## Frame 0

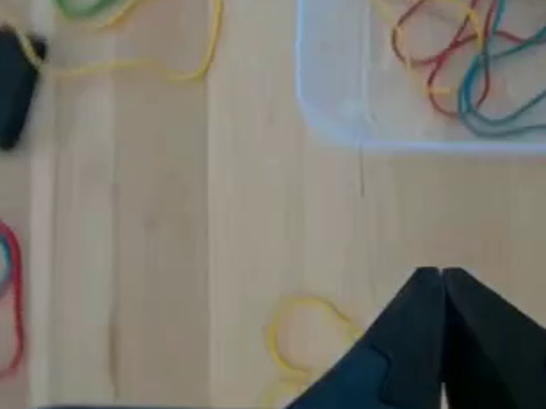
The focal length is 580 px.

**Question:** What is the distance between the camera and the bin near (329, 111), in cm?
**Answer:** 26.6 cm.

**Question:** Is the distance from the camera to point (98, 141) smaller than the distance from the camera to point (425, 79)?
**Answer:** No.

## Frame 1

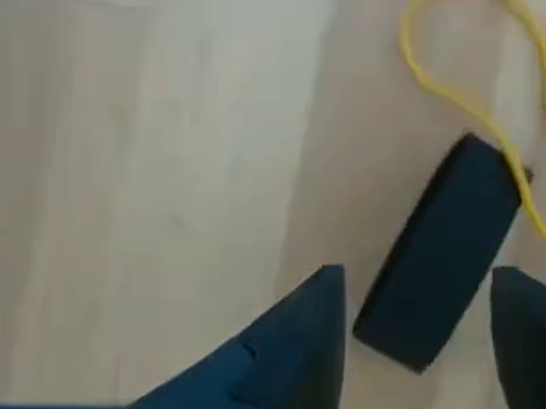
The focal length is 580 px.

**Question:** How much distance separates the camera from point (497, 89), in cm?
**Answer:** 14.2 cm.

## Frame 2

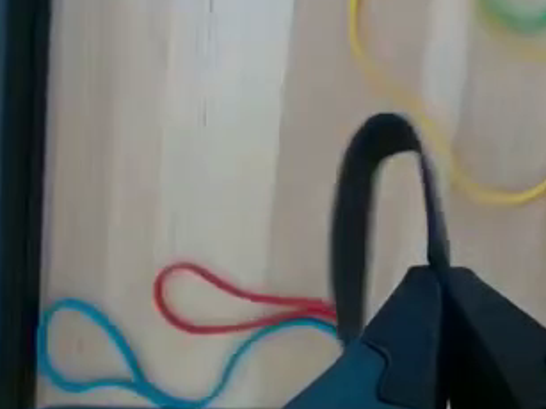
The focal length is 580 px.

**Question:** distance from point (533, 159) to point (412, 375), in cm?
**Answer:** 12.7 cm.

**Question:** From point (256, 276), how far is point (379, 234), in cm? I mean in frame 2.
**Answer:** 4.9 cm.

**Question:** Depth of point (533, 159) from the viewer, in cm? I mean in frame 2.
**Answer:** 16.9 cm.

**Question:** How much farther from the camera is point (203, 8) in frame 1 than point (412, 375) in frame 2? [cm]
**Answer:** 9.5 cm.

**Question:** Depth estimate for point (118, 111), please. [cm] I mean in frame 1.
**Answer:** 16.4 cm.

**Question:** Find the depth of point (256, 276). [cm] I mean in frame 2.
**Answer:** 21.3 cm.

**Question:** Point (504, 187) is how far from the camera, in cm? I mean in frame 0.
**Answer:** 24.2 cm.

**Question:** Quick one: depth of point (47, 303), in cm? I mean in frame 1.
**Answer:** 16.8 cm.

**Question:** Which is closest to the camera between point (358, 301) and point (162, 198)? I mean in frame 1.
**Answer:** Point (358, 301).

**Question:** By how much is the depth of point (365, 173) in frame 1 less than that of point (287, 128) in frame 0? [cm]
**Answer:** 12.2 cm.

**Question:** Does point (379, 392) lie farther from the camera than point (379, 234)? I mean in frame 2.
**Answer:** No.

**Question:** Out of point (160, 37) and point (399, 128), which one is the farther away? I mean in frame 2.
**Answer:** Point (160, 37).

